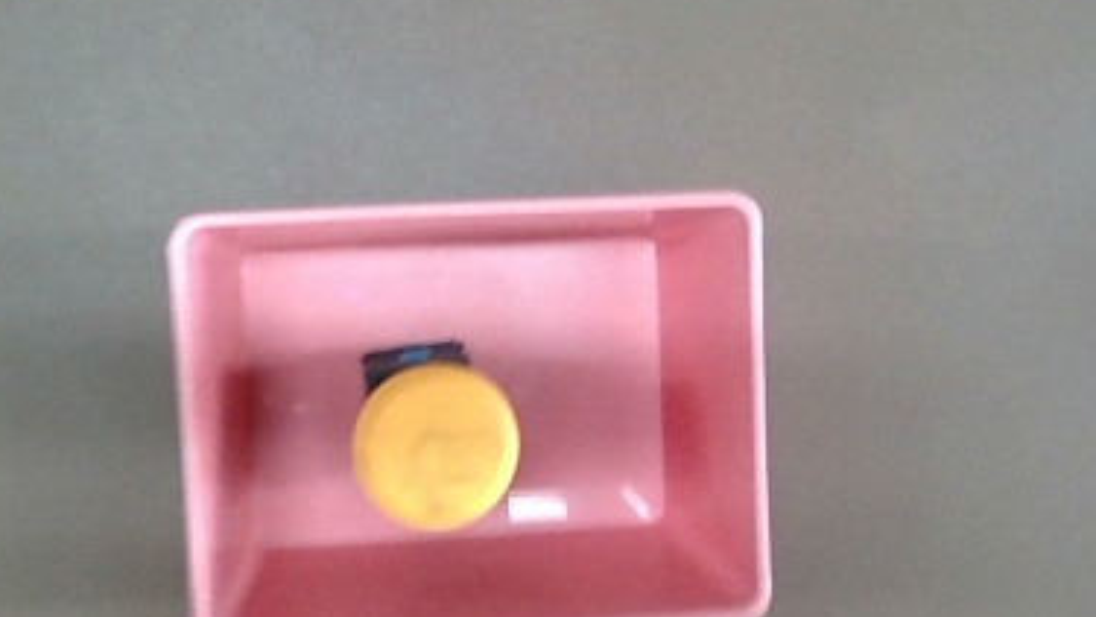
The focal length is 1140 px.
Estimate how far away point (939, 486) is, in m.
0.360
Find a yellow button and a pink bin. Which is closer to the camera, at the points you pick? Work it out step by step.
Yellow button: at (434, 437), depth ≈ 26.3 cm
Pink bin: at (609, 308), depth ≈ 34.6 cm
Depths: 26.3 < 34.6
Closer: yellow button
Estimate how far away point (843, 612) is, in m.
0.359
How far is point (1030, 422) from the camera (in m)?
0.361
